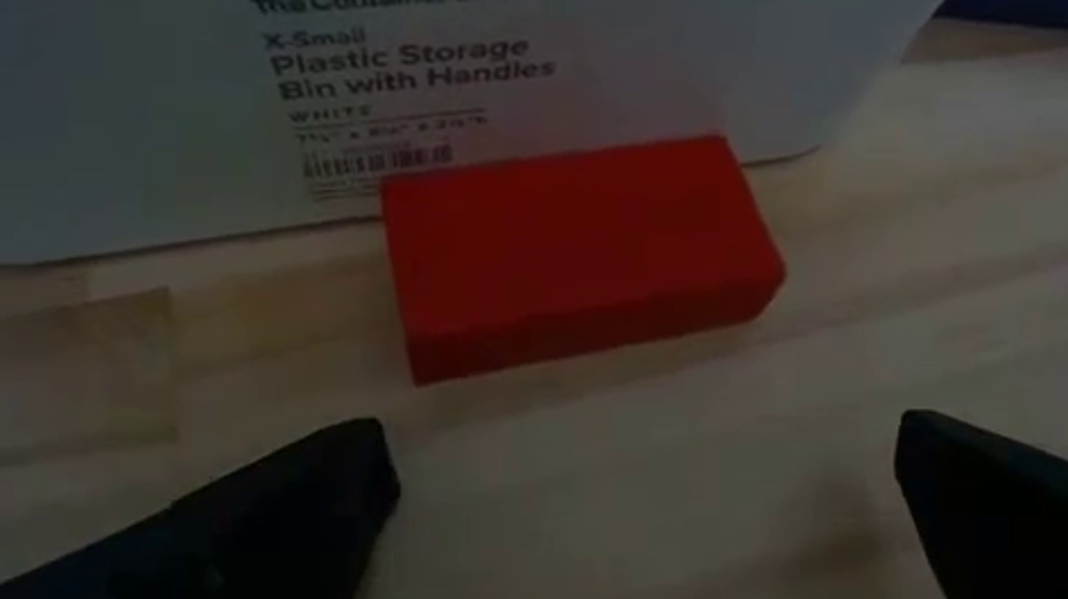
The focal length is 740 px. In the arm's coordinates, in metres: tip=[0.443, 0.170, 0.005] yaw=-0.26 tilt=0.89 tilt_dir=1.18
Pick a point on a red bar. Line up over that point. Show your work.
Red bar: at (575, 252)
Where the gripper would land: (639, 453)
Error right in the image ≈ -0.013 m
Error up in the image ≈ 0.025 m
Image right, in the arm's axes = (cos(yaw), sin(yaw)) = (cos(-0.26), sin(-0.26)) = (0.966, -0.257)
Image up, in the arm's axes = (-sin(yaw), cos(yaw)) = (0.257, 0.966)
Move = error right · image right + error up · image up = -0.013 · (0.966, -0.257) + 0.025 · (0.257, 0.966) = (-0.006, 0.027) m
Goal = tip + move = (0.443, 0.170) + (-0.006, 0.027) = (0.437, 0.197) m
Length of the move = √((-0.006)² + 0.027²) = 0.028 m
Lined up before moving (within 0.02 m)? 0.028 ≥ 0.02, so no
